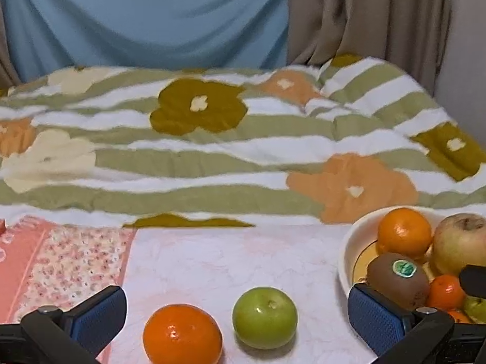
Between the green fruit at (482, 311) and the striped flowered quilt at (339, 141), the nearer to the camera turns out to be the green fruit.
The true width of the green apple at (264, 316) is 5 centimeters.
